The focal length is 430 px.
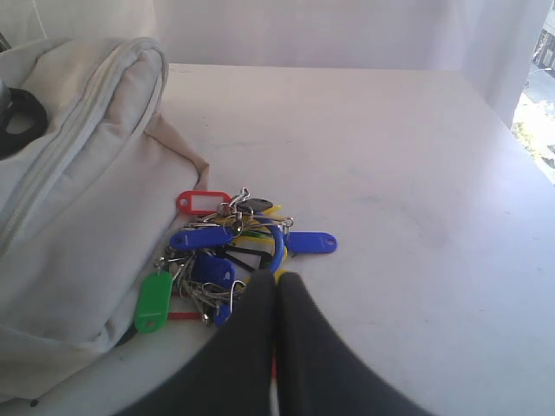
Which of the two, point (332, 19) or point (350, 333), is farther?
point (332, 19)

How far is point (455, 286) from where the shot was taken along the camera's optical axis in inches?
13.20

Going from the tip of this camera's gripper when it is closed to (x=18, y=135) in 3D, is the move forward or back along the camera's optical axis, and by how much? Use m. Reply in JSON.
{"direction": "forward", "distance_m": 0.102}

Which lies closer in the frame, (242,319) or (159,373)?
(242,319)

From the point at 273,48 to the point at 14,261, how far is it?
585 mm

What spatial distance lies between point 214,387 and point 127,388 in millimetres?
235

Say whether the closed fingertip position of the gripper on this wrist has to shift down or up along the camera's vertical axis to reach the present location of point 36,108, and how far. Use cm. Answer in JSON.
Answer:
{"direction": "up", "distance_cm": 7.6}

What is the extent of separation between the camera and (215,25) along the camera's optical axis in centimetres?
70.6

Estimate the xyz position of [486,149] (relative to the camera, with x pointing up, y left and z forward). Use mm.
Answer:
(47, -246, 503)

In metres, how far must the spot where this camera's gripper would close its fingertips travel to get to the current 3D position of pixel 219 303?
0.195

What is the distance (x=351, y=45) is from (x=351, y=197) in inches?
14.83

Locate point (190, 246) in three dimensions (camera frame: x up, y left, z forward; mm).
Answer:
(-44, 66, 330)

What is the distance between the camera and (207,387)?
0.065 metres

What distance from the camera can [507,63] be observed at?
2.377 ft

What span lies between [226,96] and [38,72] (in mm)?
368

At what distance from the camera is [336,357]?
0.077 meters

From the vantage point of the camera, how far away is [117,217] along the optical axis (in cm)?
29.9

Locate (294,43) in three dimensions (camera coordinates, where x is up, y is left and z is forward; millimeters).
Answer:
(242, -30, 711)

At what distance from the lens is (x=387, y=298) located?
1.064 ft

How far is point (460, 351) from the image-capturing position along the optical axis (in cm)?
29.0

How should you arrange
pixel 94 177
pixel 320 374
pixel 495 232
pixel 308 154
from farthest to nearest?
pixel 308 154, pixel 495 232, pixel 94 177, pixel 320 374

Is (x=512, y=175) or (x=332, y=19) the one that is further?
(x=332, y=19)

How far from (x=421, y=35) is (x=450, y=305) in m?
0.515

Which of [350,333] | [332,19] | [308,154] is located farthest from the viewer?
[332,19]

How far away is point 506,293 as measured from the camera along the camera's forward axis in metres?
0.330

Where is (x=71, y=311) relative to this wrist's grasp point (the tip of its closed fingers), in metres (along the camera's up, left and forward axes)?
(-0.038, 0.117, 0.129)

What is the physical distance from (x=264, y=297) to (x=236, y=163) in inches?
15.04
